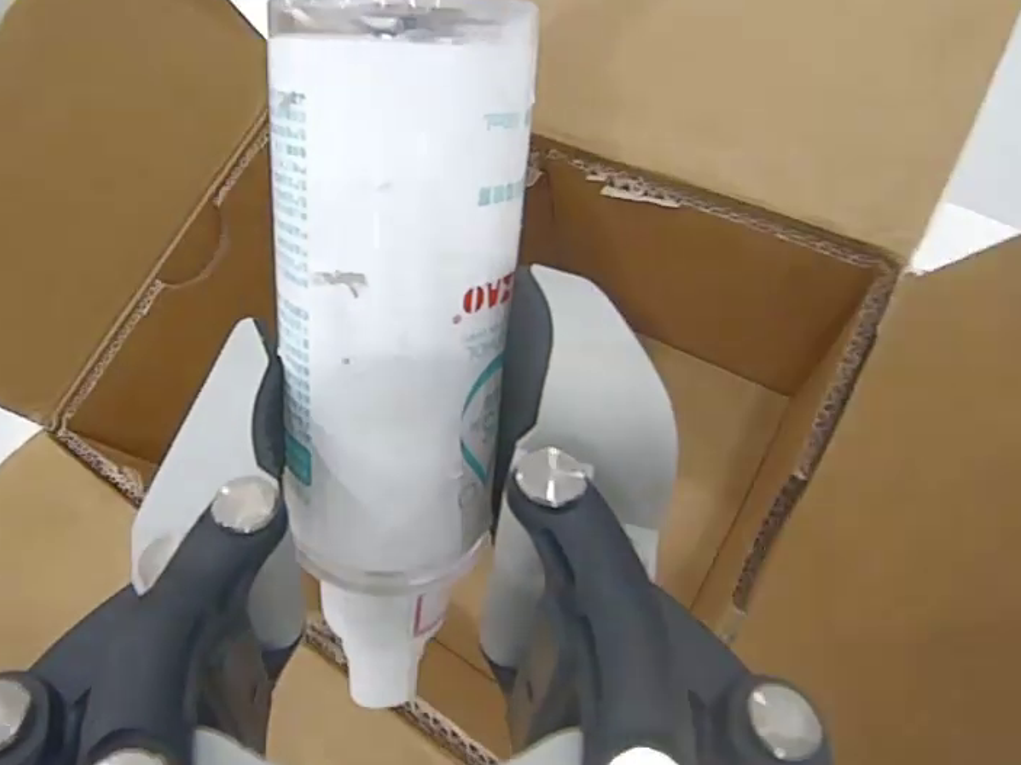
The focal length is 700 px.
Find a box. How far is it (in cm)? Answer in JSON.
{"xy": [927, 494], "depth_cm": 18.7}
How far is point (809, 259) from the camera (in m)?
0.276
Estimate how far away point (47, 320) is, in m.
0.331
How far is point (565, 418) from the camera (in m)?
0.089
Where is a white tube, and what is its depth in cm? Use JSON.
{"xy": [398, 95], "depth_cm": 8.3}
